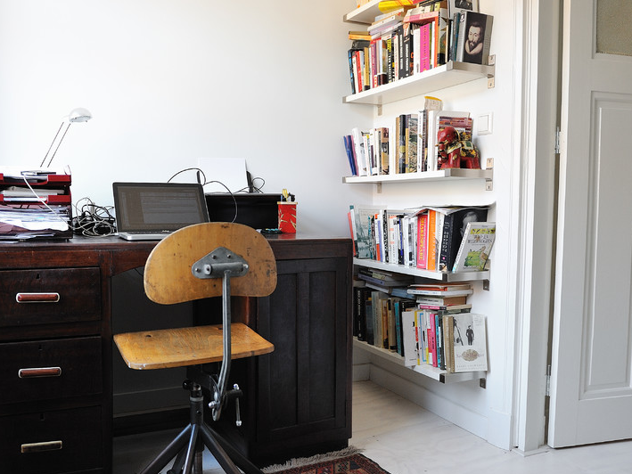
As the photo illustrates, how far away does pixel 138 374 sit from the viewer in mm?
2636

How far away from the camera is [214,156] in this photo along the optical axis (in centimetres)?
280

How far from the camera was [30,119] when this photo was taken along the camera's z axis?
2.43 metres

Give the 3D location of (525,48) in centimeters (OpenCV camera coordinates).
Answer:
(82, -73, 231)

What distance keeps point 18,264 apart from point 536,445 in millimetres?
2038

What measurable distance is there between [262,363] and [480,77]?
4.90 feet

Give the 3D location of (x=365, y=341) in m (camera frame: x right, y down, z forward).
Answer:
(0.25, 0.54, 2.98)

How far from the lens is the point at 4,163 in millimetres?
2384

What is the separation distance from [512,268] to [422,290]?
1.35 ft

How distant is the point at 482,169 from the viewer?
8.12 feet

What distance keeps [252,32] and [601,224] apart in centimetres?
182

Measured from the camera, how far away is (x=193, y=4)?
2737 mm

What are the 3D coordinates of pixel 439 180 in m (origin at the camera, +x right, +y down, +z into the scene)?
(0.58, -0.26, 2.75)

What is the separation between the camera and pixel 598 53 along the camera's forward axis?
2.39 meters

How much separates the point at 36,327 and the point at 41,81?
119 cm

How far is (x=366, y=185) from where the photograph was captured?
3.24m

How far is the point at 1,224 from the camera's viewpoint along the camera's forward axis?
6.15ft

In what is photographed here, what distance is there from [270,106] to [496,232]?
1.27 metres
